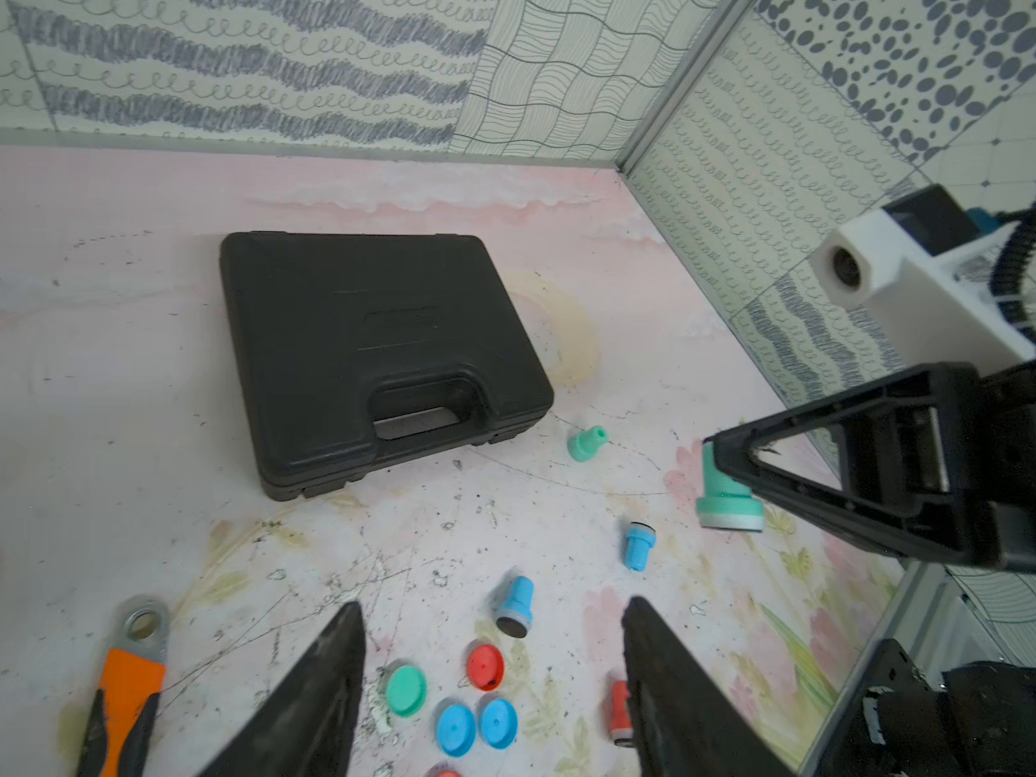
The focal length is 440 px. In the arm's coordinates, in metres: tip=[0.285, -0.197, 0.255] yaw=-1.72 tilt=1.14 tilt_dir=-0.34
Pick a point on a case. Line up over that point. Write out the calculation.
Case: at (366, 337)
Spot straight below the gripper: (349, 686)
Error right in the picture ≈ -0.035 m (measured in the arm's xy plane; from this camera angle, the point appears right of the landing spot)
Error up in the picture ≈ 0.200 m
Picture right, in the arm's axes = (cos(yaw), sin(yaw)) = (cos(-1.72), sin(-1.72)) = (-0.149, -0.989)
Picture up, in the arm's axes = (-sin(yaw), cos(yaw)) = (0.989, -0.149)
Move = error right * picture right + error up * picture up = -0.035 * (-0.149, -0.989) + 0.200 * (0.989, -0.149) = (0.203, 0.005) m
Goal = tip + move = (0.285, -0.197) + (0.203, 0.005) = (0.488, -0.192) m
Distance to move = sqrt(0.203^2 + 0.005^2) = 0.203 m
Already lined up (within 0.02 m)? 0.203 >= 0.02, so no
